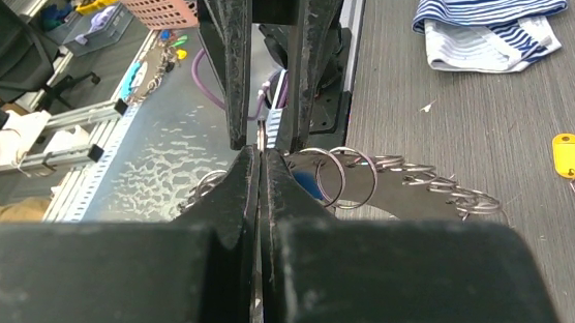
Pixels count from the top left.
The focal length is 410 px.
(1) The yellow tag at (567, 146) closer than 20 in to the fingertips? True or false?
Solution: True.
